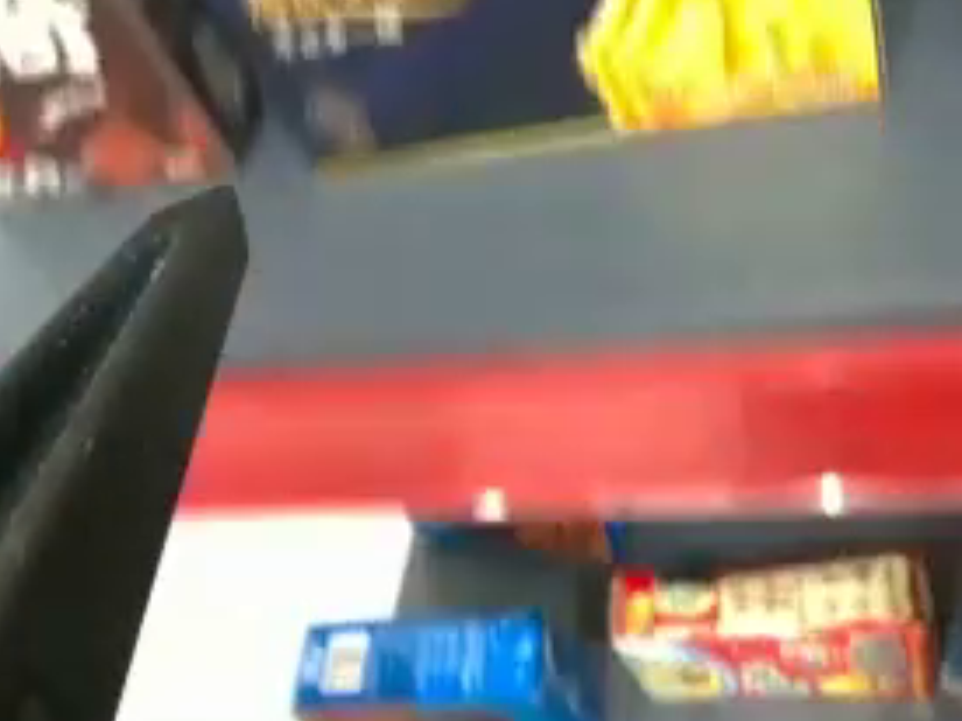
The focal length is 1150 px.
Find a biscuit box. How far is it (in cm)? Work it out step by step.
Position in the image: (453, 691)
Opposite edges: (295, 702), (598, 686)
Size in pixels = sqrt((598 - 295)^2 + (702 - 686)^2) = 303 px
True size ≈ 16.4 cm
Depth = focal length * true size / size in pixels = 1150 * 16.4 / 303 = 62.2 cm
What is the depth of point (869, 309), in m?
0.255
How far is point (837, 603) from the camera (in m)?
0.558
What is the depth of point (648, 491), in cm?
28.5
